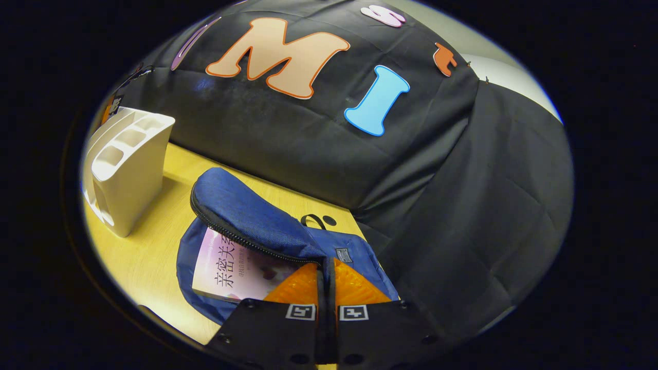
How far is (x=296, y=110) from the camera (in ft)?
1.474

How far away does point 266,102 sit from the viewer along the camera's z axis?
41.1 centimetres

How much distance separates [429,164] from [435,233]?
379 millimetres

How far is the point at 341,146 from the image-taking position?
1.796 feet

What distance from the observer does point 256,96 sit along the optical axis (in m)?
0.391

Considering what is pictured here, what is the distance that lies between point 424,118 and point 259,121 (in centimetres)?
62.9

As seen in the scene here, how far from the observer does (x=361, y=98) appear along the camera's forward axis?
1.518ft

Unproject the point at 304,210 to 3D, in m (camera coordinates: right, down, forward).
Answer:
(-0.085, 0.082, 0.548)

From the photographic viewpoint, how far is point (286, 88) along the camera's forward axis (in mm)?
398

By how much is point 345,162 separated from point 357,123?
165mm

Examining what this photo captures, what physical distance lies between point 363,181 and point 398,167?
0.553 feet

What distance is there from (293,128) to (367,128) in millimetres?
252

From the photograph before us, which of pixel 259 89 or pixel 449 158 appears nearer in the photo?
pixel 259 89

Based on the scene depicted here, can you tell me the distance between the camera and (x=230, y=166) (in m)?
0.507

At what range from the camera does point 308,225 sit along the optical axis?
0.477m

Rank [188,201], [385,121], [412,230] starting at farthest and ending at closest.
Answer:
[412,230] > [385,121] > [188,201]

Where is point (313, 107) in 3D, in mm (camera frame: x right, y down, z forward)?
(-50, -293, 454)

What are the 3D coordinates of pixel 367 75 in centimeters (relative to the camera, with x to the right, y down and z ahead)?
(12.8, -43.4, 41.5)

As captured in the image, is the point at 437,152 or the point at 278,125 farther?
the point at 437,152

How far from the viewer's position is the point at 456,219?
594mm

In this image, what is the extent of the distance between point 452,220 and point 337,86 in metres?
0.795

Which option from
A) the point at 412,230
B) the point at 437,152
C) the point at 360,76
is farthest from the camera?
the point at 412,230

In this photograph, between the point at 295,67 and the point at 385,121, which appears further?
the point at 385,121
